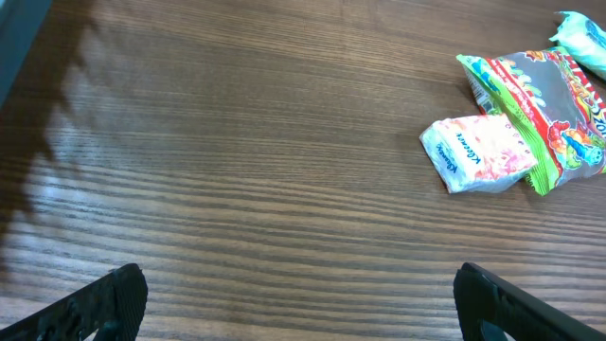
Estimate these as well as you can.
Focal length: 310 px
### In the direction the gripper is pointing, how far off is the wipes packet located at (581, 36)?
It's 28.9 cm.

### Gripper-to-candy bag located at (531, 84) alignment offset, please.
19.1 cm to the right and 2.5 cm up in the gripper's own frame.

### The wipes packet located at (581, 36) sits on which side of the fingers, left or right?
Right!

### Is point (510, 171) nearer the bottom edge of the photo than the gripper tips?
No.

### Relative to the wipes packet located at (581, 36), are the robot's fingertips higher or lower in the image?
In the image, the robot's fingertips appear lower than the wipes packet located at (581, 36).

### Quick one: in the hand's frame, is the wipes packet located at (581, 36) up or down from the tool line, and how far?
Estimate: 5.8 cm up.

